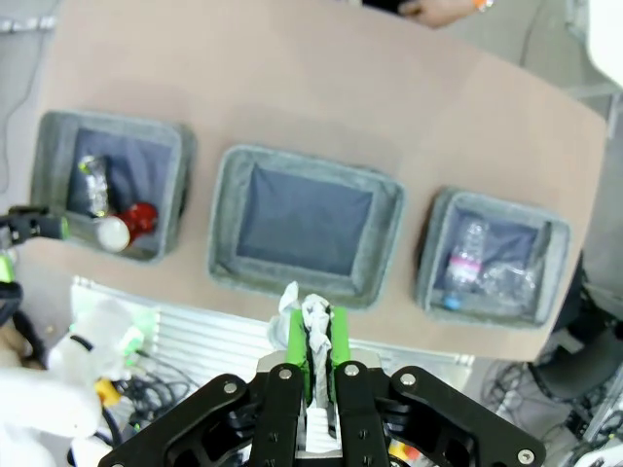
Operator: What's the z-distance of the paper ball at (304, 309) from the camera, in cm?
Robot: It's about 13.9 centimetres away.
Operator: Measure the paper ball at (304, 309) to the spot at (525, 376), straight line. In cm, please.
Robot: 220.2 centimetres or so.
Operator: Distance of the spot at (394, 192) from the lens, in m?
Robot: Somewhere near 0.558 metres.
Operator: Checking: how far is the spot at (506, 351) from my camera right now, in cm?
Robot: Estimated at 69.5 centimetres.
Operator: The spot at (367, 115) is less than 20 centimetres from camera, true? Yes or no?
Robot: no
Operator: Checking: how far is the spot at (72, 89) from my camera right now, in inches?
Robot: Estimated at 20.8 inches.
